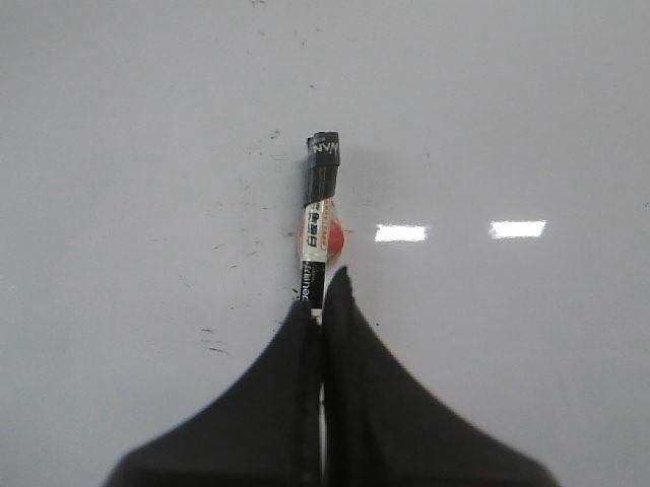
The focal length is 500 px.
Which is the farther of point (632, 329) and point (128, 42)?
point (128, 42)

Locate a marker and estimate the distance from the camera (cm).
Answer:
[318,232], 30.1 cm

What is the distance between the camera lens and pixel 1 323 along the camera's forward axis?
331 mm

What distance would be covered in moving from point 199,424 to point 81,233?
30.3 cm

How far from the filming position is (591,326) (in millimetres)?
317

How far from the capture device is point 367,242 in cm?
32.7

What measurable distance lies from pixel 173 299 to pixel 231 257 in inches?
1.83

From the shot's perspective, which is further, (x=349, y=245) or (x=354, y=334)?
(x=349, y=245)

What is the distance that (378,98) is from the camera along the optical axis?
33.4cm

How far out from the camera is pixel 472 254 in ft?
1.06

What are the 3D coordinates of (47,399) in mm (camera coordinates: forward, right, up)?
(326, -181, -116)

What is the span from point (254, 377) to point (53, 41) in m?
0.35

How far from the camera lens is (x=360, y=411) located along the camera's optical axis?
7.4cm

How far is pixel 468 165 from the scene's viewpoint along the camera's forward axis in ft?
1.08

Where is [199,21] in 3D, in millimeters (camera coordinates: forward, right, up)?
(343, -86, 136)

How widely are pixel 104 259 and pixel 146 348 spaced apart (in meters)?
0.07

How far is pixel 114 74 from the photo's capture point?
34.1 centimetres

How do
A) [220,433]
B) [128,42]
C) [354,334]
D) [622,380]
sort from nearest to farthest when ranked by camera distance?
[220,433] → [354,334] → [622,380] → [128,42]
